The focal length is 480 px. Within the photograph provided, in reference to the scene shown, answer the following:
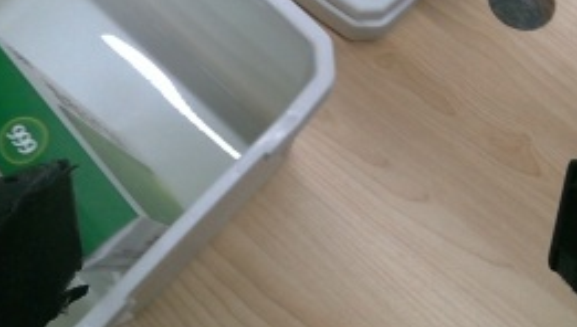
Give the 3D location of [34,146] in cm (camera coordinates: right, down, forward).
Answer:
(-8.4, -0.6, 15.6)

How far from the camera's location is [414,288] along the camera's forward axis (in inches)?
11.64

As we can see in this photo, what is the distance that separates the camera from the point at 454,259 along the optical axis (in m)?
0.301

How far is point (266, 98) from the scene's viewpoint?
0.927 feet

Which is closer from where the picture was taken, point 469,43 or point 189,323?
point 189,323

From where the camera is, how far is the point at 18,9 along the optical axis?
0.322 m

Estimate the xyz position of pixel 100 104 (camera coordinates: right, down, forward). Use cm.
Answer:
(-12.3, -3.8, 31.0)

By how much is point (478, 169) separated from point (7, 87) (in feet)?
0.888

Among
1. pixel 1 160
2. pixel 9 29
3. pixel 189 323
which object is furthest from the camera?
pixel 9 29

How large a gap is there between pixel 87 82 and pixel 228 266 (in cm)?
15.2

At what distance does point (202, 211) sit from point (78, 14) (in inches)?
8.83

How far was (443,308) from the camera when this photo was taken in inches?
11.57

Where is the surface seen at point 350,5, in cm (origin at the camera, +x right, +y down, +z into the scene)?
(4.0, -10.3, 31.1)

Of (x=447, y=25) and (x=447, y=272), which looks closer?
(x=447, y=272)

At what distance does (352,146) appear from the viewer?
31.5 cm

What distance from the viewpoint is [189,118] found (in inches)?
12.23

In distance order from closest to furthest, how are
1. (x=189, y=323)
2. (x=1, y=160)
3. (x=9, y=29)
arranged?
1. (x=1, y=160)
2. (x=189, y=323)
3. (x=9, y=29)

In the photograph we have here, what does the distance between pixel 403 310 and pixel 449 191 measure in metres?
0.081

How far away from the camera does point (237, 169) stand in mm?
176

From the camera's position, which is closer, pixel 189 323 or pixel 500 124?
pixel 189 323

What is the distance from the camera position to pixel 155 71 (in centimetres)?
31.7

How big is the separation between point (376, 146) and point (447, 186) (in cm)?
5.2

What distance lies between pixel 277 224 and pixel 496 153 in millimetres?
151
